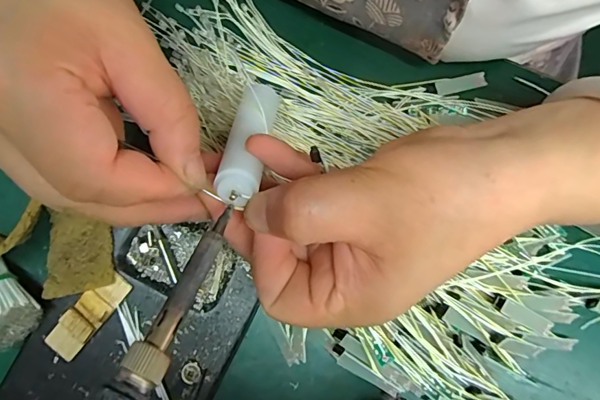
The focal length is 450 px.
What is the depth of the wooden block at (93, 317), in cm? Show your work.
Edge pixels: (121, 275), (55, 352)
Real size ≈ 5.4 cm
Size in pixels = √((121 - 55)² + (352 - 275)²) = 101 px
Distance = focal length × real size / size in pixels = 450 × 5.4 / 101 = 24.1 cm
